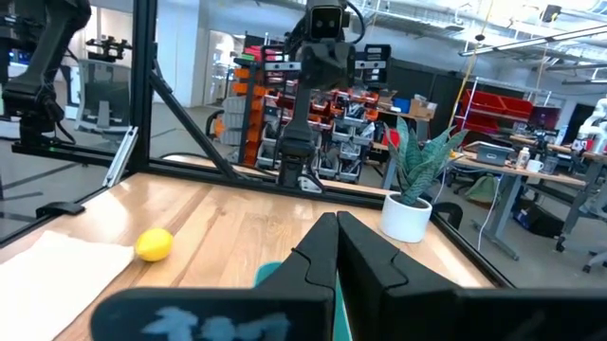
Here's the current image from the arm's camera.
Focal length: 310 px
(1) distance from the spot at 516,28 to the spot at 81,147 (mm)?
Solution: approximately 4972 millimeters
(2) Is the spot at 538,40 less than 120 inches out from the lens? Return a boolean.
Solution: false
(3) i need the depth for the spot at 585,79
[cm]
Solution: approximately 399.2 centimeters
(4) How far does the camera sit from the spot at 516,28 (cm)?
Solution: approximately 395.9 centimeters
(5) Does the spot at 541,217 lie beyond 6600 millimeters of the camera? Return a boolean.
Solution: false
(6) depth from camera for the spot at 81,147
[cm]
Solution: approximately 67.2 centimeters
